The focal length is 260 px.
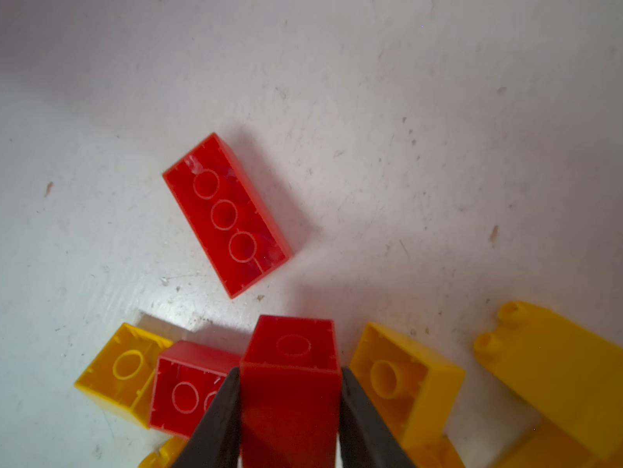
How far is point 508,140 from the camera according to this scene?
128mm

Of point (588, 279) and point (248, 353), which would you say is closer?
point (248, 353)

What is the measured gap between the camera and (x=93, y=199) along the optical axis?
0.14 meters

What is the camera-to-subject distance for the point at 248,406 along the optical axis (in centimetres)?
8.1

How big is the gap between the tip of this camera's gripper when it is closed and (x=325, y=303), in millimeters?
45

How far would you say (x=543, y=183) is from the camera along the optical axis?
0.13 m

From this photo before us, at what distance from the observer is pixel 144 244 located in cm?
14.1

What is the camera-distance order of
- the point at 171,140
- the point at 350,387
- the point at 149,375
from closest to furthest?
the point at 350,387
the point at 149,375
the point at 171,140

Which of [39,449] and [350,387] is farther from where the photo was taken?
[39,449]

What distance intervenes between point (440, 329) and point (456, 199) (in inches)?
2.25

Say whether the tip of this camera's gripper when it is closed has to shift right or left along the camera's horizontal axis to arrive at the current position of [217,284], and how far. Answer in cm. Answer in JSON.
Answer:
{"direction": "left", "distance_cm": 4.1}

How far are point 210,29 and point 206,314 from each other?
14.8 cm

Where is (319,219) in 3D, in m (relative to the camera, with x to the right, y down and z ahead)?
(0.003, -0.007, 0.133)

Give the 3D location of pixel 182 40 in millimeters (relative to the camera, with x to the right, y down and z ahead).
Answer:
(-74, -103, 142)

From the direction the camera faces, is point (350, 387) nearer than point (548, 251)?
Yes

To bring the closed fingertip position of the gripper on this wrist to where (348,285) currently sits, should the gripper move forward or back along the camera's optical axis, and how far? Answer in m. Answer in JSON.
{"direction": "forward", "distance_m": 0.038}

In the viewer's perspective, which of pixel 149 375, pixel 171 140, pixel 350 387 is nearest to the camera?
pixel 350 387

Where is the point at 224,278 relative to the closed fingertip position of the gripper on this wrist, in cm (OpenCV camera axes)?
(-2.9, -3.2, 2.1)

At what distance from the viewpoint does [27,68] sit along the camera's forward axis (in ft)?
0.49

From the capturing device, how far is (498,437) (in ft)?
0.41

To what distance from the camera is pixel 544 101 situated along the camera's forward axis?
0.13 m

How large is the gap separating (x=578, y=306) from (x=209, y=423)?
15.3 centimetres

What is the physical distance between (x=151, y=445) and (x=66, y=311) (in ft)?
0.29

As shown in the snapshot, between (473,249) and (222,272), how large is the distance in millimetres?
115

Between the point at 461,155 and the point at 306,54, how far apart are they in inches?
3.54

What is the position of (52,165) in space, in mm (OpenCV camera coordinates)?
(-160, -40, 146)

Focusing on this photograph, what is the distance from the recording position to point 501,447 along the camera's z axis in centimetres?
12.5
